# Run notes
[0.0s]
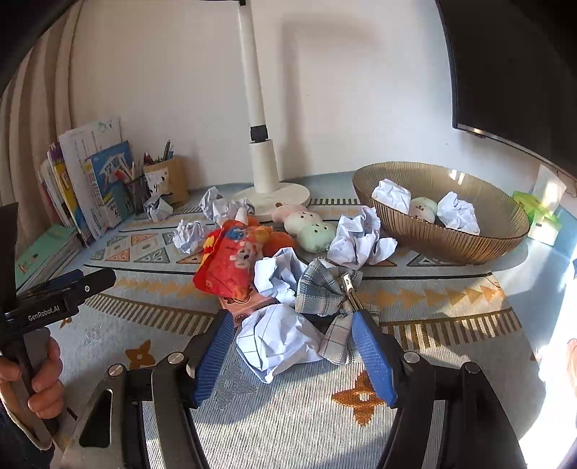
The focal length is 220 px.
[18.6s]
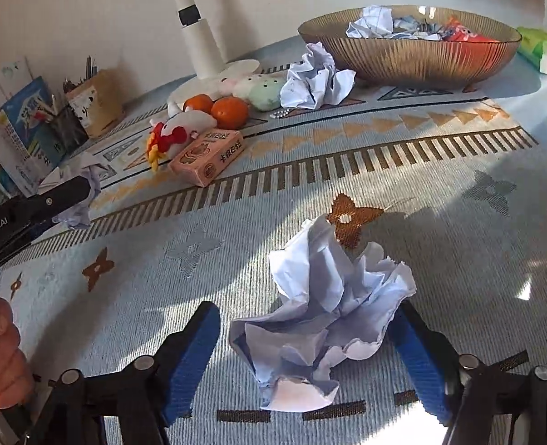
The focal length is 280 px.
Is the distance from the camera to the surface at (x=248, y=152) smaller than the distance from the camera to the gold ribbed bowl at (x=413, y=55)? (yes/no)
No.

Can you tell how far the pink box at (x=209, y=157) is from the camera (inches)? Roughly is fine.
9

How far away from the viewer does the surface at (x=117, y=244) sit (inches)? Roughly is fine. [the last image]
8

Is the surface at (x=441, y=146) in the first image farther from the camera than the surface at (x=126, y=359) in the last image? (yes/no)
Yes.

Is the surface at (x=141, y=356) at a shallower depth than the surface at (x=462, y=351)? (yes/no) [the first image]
No.

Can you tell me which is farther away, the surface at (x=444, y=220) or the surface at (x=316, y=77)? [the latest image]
surface at (x=316, y=77)

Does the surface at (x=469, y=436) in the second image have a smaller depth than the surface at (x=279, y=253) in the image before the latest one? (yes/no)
Yes.

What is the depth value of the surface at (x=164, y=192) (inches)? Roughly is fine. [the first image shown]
17

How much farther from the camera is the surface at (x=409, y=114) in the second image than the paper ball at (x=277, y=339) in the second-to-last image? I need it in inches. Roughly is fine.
3

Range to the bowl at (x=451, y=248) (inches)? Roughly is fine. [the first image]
7

